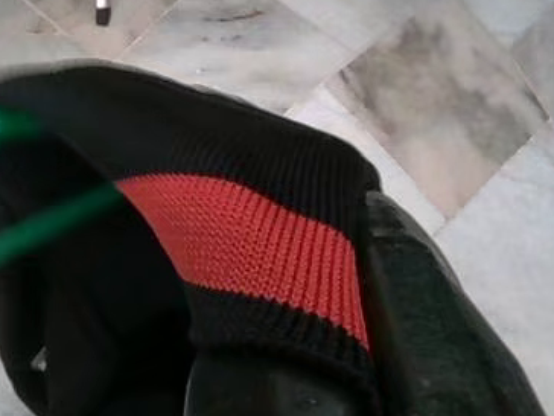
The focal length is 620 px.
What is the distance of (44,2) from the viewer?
1026 millimetres

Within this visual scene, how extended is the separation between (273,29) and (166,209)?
1.021 metres

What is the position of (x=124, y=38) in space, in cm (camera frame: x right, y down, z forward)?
(-25.8, -28.6, 100.7)

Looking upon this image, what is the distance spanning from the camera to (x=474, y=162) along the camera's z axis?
0.959 metres

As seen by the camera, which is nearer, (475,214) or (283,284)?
(283,284)

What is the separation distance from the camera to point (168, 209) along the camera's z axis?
2.75 inches

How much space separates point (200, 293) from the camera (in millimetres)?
62

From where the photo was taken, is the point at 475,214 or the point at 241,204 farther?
the point at 475,214

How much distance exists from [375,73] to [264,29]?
0.667 ft

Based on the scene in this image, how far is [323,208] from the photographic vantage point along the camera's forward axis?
2.76 inches

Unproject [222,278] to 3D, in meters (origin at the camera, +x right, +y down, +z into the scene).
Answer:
(-0.005, 0.007, 0.061)

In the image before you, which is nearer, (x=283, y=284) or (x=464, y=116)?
(x=283, y=284)

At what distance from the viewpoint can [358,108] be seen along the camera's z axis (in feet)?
3.227

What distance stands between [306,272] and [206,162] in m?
0.019

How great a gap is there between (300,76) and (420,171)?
0.244 metres

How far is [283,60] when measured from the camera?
39.96 inches

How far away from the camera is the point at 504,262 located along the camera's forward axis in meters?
0.895

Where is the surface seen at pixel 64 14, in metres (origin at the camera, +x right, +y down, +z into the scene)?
(-0.367, -0.335, 1.018)

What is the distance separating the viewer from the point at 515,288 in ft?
2.890
